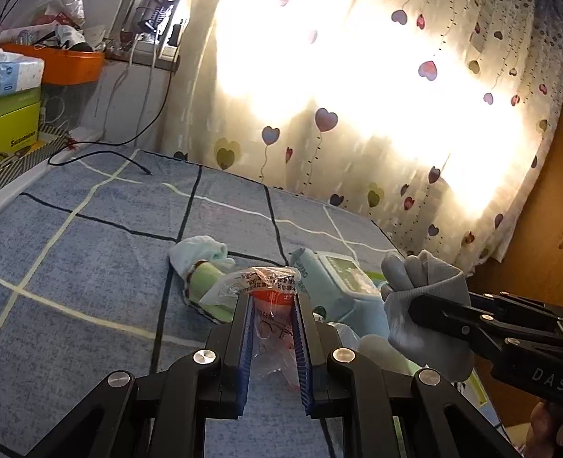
- the point at (101, 322) camera range: 0.220 m
- the point at (324, 222) z distance from camera: 0.645 m
- lens-to-point at (192, 207) distance: 0.466 m
- depth of the point at (258, 168): 0.683 m
- the point at (178, 317) z distance from camera: 0.271 m
- distance camera to the point at (400, 263): 0.163 m
- the point at (140, 83) range from camera: 0.600 m
- Euclidean the point at (324, 222)–the point at (178, 317): 0.440 m
